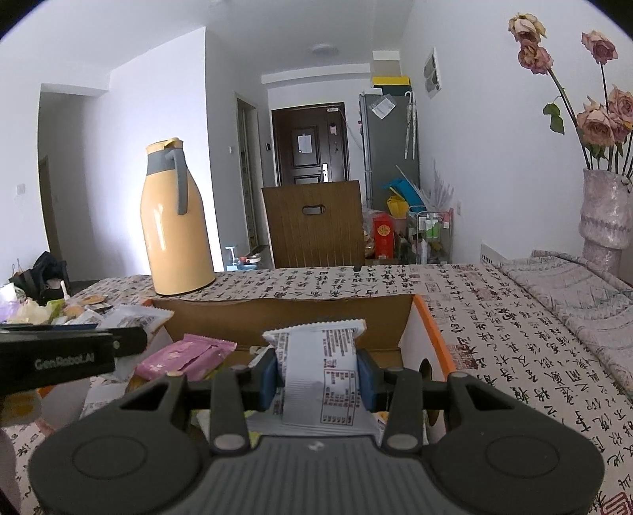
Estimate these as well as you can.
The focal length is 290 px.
which farther pixel [112, 126] vs the pink packet at [186, 357]:
Pixel [112, 126].
straight-line distance the pink packet at [186, 357] to pixel [384, 235]:
1.720 m.
extra depth of pixel [320, 82] over pixel [528, 99]:
3.251 m.
estimated 3D distance, pixel [320, 82] to pixel [112, 126]:
3.203 m.
